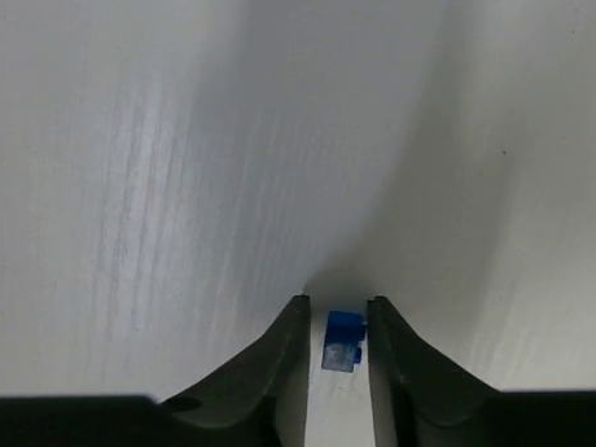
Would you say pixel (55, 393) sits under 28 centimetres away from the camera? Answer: Yes
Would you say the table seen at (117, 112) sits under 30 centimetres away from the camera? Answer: Yes
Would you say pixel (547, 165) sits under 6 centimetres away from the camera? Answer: No
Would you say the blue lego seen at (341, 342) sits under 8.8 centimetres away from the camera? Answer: No
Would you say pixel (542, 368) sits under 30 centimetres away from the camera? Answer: Yes
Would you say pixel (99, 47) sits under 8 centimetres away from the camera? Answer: No
